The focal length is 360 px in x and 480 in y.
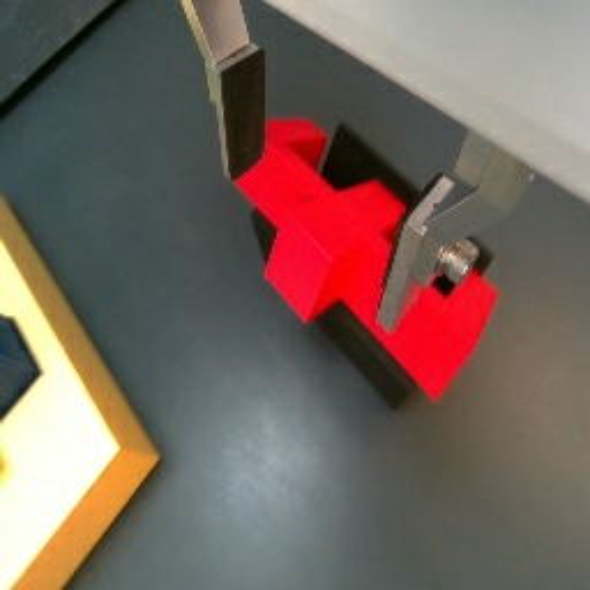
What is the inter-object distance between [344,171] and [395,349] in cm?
11.3

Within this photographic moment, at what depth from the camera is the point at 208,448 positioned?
235 millimetres

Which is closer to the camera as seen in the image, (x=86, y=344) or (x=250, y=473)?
(x=250, y=473)

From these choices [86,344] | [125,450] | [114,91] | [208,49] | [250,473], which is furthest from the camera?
[114,91]

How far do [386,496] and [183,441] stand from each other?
13.2 centimetres

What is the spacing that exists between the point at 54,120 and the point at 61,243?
10.4 cm

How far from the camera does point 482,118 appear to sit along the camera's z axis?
6.3cm

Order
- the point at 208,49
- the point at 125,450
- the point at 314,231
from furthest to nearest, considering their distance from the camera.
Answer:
the point at 125,450
the point at 314,231
the point at 208,49

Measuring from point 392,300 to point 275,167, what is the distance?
0.359 ft

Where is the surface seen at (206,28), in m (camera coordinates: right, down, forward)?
(-0.031, -0.075, 0.134)

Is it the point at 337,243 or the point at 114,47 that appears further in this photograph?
the point at 114,47

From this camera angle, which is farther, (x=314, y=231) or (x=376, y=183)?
(x=376, y=183)

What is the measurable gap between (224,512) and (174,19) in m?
0.343

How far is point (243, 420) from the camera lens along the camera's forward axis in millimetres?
238

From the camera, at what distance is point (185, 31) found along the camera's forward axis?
0.349 metres

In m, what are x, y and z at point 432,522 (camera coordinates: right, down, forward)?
(0.084, 0.099, 0.209)

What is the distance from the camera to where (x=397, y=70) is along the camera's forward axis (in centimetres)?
7.1

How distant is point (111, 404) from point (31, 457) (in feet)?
0.142

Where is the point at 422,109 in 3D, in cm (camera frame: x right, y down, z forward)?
(11.0, -11.5, 29.3)

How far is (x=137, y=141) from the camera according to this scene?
0.316 meters

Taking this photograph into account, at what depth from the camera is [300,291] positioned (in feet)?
0.573

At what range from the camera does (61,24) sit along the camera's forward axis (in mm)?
345

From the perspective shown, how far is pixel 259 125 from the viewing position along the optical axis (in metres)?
0.164
